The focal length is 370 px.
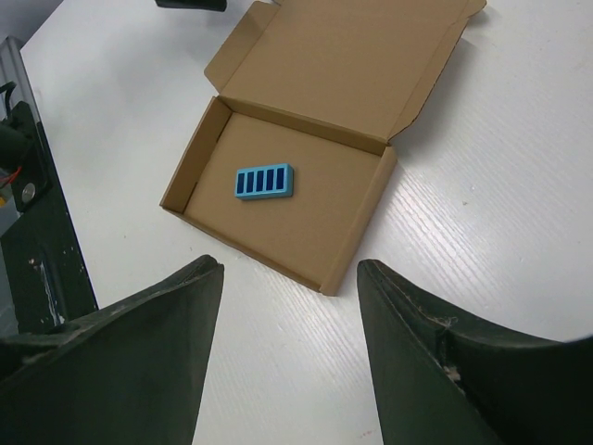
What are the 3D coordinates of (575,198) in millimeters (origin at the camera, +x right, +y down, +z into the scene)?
(200, -15, 255)

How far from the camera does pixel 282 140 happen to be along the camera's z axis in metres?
0.370

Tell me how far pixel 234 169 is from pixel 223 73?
4.00 inches

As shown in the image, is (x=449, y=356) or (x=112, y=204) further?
(x=112, y=204)

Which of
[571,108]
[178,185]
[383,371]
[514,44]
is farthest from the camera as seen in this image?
[178,185]

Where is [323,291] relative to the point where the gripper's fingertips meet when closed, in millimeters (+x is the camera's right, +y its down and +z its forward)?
(26, 39, 142)

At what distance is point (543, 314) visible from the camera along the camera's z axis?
248mm

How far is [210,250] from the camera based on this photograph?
14.84 inches

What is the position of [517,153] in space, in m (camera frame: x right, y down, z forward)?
(0.172, -0.051, 0.277)

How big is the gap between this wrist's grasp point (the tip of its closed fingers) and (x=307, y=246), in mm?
183

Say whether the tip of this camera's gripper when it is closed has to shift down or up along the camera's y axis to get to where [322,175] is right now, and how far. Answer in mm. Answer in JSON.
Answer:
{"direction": "up", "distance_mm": 60}

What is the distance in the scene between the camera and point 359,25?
1.152 feet

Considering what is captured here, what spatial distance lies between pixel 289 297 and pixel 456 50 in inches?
10.36

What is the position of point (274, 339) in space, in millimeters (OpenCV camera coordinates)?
(-17, 108, 326)

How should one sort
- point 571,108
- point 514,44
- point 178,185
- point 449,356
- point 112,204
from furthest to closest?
1. point 112,204
2. point 178,185
3. point 514,44
4. point 571,108
5. point 449,356

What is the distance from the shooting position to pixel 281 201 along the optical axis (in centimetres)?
35.3

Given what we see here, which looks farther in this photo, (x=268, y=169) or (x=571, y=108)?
(x=268, y=169)

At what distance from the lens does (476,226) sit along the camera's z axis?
0.278 m

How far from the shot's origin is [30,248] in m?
0.503

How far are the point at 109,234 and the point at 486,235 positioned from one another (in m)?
0.413

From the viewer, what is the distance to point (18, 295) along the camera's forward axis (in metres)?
0.491

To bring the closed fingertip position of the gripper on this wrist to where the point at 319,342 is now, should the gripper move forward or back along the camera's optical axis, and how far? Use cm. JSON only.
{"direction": "forward", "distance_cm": 15.9}

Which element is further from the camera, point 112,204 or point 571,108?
point 112,204

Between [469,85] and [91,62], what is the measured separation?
0.539 metres

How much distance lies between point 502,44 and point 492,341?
0.323 metres

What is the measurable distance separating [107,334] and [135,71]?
52.3 centimetres

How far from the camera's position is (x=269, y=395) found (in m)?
0.316
